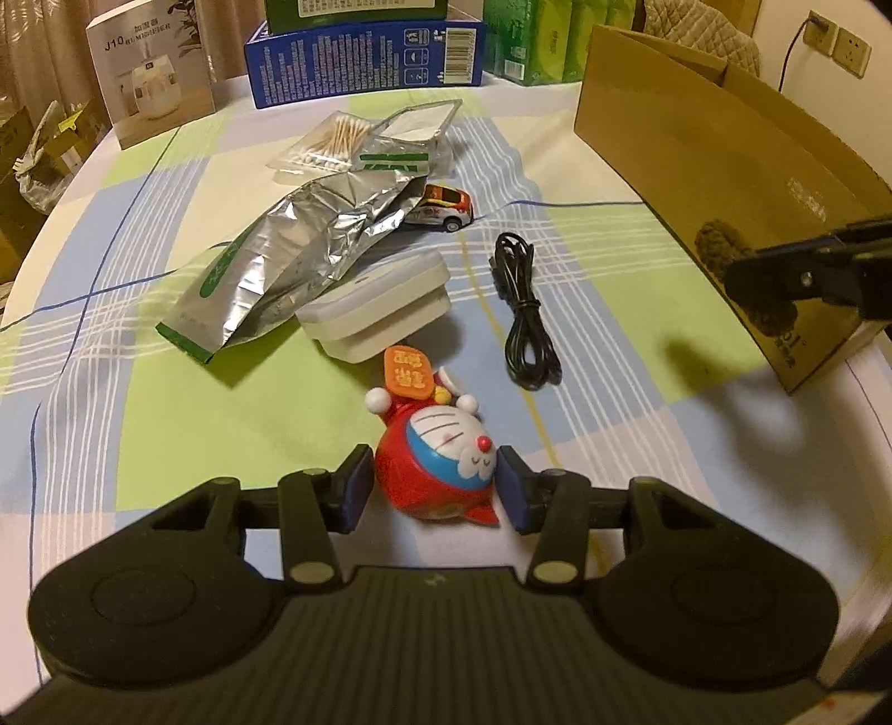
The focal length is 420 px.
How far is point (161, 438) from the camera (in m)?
0.179
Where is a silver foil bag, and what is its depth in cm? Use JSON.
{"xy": [311, 235], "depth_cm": 22.6}
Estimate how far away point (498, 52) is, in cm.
45.0
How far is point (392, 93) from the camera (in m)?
0.424
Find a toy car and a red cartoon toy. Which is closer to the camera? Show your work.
Toy car: pixel (447, 207), depth ≈ 26.7 cm
Red cartoon toy: pixel (435, 457), depth ≈ 13.3 cm
Depths: 13.3 < 26.7
Closer to the camera: red cartoon toy
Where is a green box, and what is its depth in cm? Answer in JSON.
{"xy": [528, 33], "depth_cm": 40.1}
